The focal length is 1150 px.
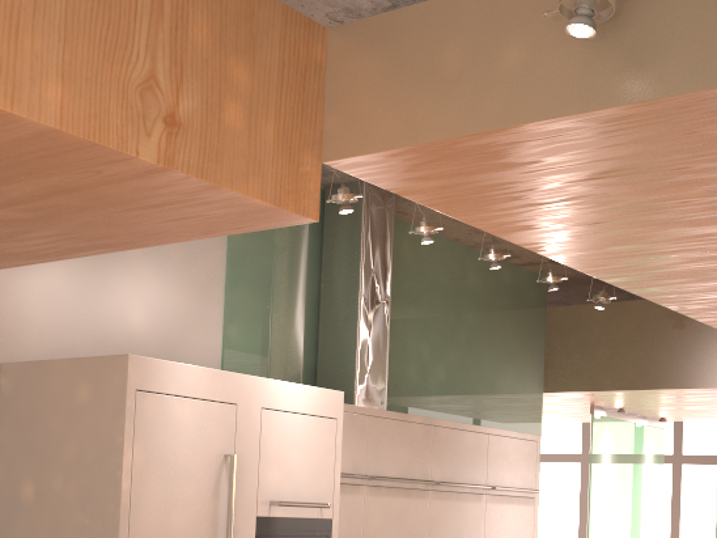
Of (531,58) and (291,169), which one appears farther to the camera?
(291,169)

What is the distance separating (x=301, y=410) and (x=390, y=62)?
1695 millimetres

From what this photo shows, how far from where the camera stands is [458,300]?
6.92 m

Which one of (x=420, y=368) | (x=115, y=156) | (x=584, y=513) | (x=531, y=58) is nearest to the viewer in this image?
(x=115, y=156)

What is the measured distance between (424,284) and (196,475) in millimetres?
2788

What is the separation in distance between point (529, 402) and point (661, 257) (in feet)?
10.5

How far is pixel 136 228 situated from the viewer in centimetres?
362

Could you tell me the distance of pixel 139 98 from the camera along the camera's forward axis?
2926 mm

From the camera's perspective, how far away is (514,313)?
7440 mm

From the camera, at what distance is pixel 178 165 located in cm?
301

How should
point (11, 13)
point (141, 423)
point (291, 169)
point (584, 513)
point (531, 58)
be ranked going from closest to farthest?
point (11, 13), point (531, 58), point (291, 169), point (141, 423), point (584, 513)

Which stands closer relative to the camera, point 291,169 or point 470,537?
point 291,169

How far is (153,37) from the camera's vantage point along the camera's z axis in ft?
9.80

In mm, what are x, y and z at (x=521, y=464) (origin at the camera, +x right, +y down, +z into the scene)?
(944, 1120, 6606)

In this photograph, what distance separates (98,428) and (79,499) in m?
0.26

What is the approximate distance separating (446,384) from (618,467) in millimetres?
2476

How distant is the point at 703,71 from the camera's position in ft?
9.17

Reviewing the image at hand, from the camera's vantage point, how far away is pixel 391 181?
363cm

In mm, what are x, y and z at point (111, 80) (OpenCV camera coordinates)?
(-587, -441, 2860)

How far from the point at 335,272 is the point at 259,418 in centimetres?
151

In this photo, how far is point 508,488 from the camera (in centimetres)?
637

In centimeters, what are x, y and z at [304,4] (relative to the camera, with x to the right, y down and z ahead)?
(-17, -84, 390)

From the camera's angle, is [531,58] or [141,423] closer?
[531,58]
